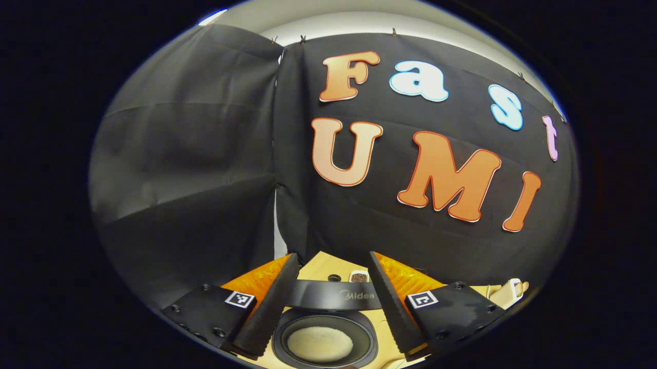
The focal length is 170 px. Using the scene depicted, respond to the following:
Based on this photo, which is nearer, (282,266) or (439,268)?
(282,266)

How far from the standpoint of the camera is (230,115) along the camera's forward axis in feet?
1.798

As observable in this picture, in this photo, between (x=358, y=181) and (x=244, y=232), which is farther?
(x=244, y=232)

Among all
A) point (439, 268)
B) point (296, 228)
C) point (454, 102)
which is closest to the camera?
point (454, 102)

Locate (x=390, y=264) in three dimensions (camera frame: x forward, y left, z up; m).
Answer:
(0.122, -0.053, -0.077)

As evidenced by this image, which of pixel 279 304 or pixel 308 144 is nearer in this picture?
pixel 279 304

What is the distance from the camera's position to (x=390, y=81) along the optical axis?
48.9 centimetres

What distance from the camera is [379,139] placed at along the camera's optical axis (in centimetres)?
56.8

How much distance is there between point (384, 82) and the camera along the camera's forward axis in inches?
19.76

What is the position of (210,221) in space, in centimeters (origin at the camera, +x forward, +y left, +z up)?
(55.4, 50.8, -16.9)

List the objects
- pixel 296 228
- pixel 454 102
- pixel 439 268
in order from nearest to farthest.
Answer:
pixel 454 102, pixel 439 268, pixel 296 228

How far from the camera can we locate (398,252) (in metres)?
0.596

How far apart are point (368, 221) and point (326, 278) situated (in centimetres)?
32.3

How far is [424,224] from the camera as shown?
52.2cm

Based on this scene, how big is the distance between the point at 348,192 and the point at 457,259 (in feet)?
1.858

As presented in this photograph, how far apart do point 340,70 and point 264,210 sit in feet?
3.016

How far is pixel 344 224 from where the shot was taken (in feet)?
2.406

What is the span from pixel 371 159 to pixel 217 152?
2.024ft

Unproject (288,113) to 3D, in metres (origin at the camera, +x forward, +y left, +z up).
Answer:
(0.760, 0.211, 0.438)

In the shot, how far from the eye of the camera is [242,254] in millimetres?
781

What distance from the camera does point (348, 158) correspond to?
25.84 inches

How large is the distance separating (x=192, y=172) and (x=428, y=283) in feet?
2.278

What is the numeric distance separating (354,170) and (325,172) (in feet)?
0.462
